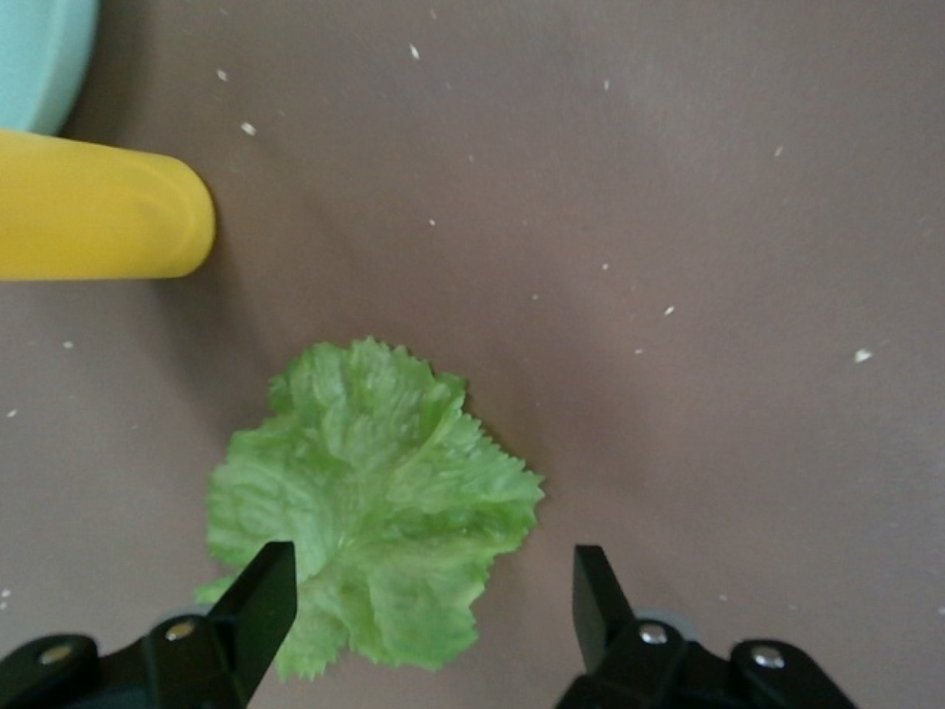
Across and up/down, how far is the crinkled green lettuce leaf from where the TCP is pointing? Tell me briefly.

That's 1.6 cm left and 0.4 cm up.

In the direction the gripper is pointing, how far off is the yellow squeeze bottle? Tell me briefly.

Around 2.5 cm forward.

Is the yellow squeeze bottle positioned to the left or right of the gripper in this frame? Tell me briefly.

Confirmed: left.

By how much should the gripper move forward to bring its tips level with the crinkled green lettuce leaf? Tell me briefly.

Close to 3.9 cm.

